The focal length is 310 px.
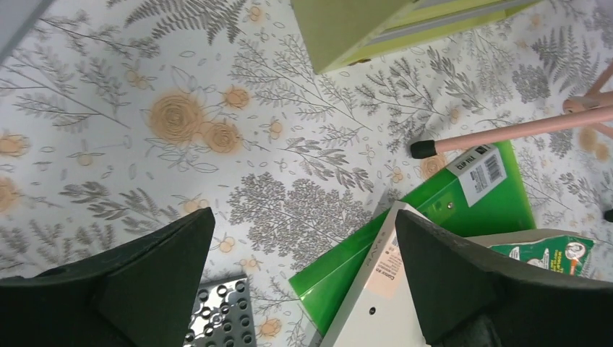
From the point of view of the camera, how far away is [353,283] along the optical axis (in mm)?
309

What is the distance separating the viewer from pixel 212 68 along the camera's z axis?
278 mm

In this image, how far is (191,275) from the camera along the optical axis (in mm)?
121

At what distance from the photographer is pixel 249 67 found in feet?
0.946

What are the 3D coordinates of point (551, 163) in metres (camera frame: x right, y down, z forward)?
(0.341, -0.018, 0.431)

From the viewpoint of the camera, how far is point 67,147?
0.242 m

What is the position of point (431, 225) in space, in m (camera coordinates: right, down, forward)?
(0.047, 0.018, 0.117)

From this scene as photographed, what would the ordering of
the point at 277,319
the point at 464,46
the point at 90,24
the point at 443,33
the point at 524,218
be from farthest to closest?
the point at 524,218 > the point at 464,46 > the point at 443,33 > the point at 277,319 > the point at 90,24

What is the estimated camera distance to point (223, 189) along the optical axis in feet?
0.927

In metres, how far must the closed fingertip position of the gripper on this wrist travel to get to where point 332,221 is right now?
0.175

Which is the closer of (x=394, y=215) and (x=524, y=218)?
(x=394, y=215)

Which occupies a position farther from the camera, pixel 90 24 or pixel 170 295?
pixel 90 24

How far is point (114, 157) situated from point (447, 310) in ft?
0.862

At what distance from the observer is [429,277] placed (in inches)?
4.26

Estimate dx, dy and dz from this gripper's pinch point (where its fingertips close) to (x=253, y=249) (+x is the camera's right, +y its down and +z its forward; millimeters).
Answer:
(-49, 50, 143)

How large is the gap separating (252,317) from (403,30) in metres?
0.286

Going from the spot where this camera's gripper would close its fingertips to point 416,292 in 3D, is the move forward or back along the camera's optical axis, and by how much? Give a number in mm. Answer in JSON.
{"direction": "back", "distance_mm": 27}

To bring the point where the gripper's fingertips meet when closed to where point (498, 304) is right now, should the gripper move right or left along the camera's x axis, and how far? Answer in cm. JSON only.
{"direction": "right", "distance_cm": 4.5}

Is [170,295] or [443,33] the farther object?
[443,33]

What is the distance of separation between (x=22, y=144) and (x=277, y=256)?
0.224 meters

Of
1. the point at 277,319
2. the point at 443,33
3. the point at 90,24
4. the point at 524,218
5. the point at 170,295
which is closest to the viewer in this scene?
the point at 170,295

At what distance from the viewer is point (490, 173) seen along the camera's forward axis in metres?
0.374

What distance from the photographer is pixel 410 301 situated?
327 millimetres

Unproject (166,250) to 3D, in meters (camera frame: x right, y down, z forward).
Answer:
(-0.046, 0.024, 0.100)

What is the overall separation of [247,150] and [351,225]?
13.3 cm

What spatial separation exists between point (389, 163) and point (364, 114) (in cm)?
6.0

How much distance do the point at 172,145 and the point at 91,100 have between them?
0.228 ft
